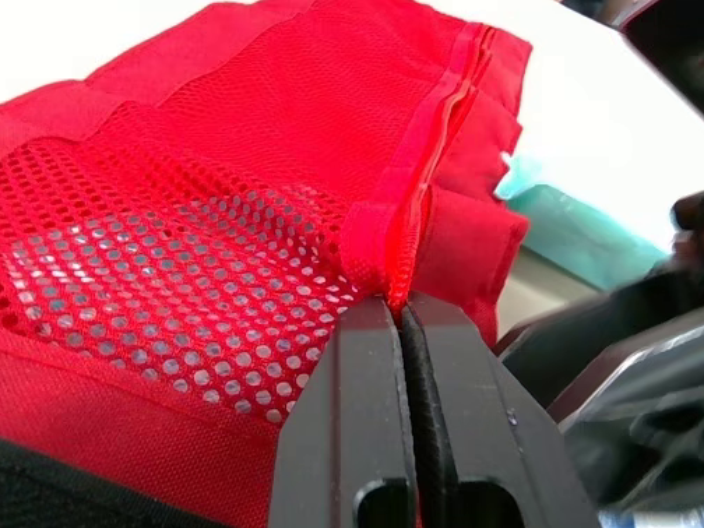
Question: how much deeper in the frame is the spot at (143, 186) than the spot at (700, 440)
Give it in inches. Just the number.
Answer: 1.8

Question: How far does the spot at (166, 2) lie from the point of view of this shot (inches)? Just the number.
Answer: 11.2

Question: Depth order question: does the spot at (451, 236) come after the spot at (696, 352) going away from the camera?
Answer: yes

